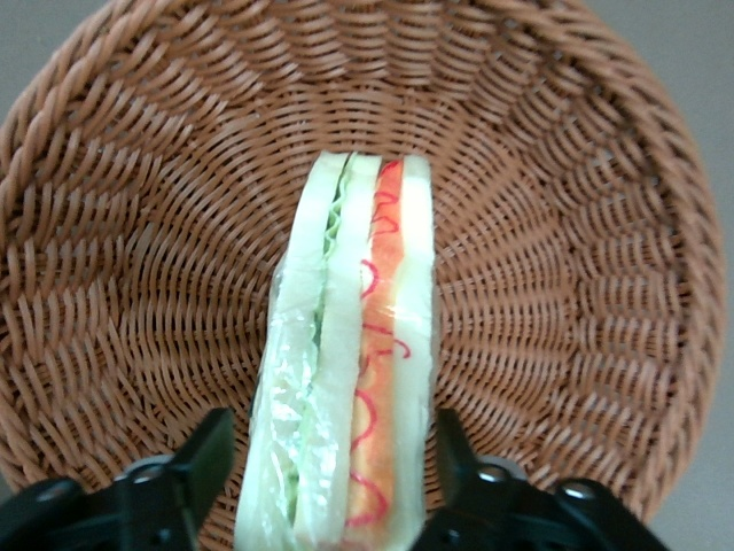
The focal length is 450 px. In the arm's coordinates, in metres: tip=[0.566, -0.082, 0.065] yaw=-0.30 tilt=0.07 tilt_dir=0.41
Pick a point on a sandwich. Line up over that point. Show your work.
Sandwich: at (344, 379)
Where the gripper would land: (337, 424)
Offset right in the image ~ 0.003 m
Offset up in the image ~ 0.027 m
Image right, in the arm's axes = (cos(yaw), sin(yaw)) = (cos(-0.30), sin(-0.30)) = (0.955, -0.296)
Image up, in the arm's axes = (-sin(yaw), cos(yaw)) = (0.296, 0.955)
Move = offset right * image right + offset up * image up = 0.003 * (0.955, -0.296) + 0.027 * (0.296, 0.955) = (0.011, 0.025) m
New position = tip + move = (0.566, -0.082) + (0.011, 0.025) = (0.577, -0.057) m
Distance to move = sqrt(0.011**2 + 0.025**2) = 0.027 m
Already lined up (within 0.02 m)? 0.027 >= 0.02, so no
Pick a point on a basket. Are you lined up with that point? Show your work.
Basket: at (551, 229)
Where the gripper would land: (337, 424)
Offset right in the image ~ 0.104 m
Offset up in the image ~ 0.070 m
Image right, in the arm's axes = (cos(yaw), sin(yaw)) = (cos(-0.30), sin(-0.30)) = (0.955, -0.296)
Image up, in the arm's axes = (-sin(yaw), cos(yaw)) = (0.296, 0.955)
Move = offset right * image right + offset up * image up = 0.104 * (0.955, -0.296) + 0.070 * (0.296, 0.955) = (0.120, 0.036) m
New position = tip + move = (0.566, -0.082) + (0.120, 0.036) = (0.686, -0.046) m
Distance to move = sqrt(0.120**2 + 0.036**2) = 0.125 m
Lined up (within 0.02 m)? 0.125 >= 0.02, so no
